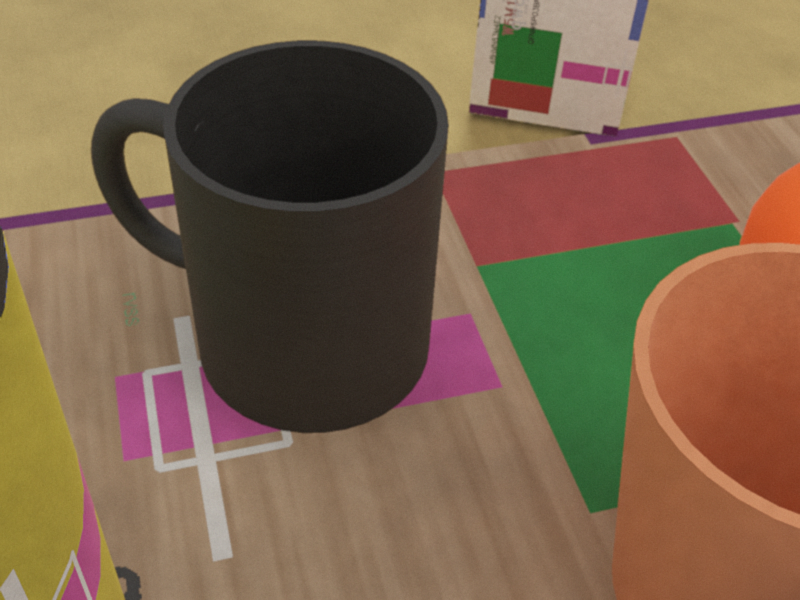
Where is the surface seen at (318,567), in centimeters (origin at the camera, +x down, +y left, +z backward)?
(7.3, 2.2, -27.8)

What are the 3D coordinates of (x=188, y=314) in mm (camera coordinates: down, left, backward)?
(5, 71, -340)

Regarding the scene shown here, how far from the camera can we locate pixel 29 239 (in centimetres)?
36.3

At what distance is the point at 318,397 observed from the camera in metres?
0.296

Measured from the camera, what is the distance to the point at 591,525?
11.42 inches

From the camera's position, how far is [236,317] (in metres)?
0.278

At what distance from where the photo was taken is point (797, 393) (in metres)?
0.263

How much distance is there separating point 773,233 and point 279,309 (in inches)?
6.02

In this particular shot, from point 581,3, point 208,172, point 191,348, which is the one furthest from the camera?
point 581,3

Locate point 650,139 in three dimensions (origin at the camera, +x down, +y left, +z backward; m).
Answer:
(-0.066, -0.103, -0.417)

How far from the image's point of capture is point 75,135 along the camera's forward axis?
15.98 inches

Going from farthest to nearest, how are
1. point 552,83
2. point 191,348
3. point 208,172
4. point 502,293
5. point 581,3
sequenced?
point 552,83 → point 581,3 → point 502,293 → point 191,348 → point 208,172

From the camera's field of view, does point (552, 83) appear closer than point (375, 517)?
No

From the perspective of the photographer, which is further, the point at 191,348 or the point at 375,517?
the point at 191,348

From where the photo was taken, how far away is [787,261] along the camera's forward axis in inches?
9.47

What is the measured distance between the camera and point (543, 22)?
387mm

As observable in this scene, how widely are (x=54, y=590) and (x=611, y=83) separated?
307 mm

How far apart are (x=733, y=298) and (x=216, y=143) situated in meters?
0.152

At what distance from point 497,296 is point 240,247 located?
0.121 m

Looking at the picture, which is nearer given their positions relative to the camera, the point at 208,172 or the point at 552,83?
the point at 208,172

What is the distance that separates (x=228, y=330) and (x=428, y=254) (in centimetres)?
6.0

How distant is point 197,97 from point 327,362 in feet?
0.269

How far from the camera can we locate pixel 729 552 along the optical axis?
8.12 inches
